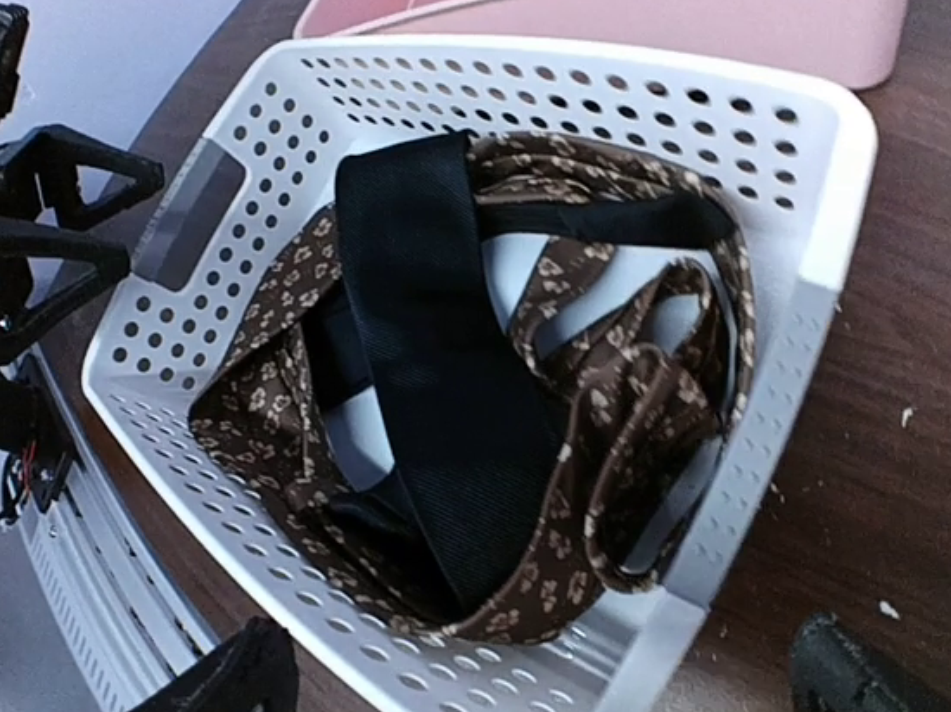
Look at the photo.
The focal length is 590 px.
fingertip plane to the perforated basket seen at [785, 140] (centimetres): 12.4
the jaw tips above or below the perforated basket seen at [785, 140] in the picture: below
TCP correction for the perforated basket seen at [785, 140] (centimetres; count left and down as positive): (-8.2, -7.9)
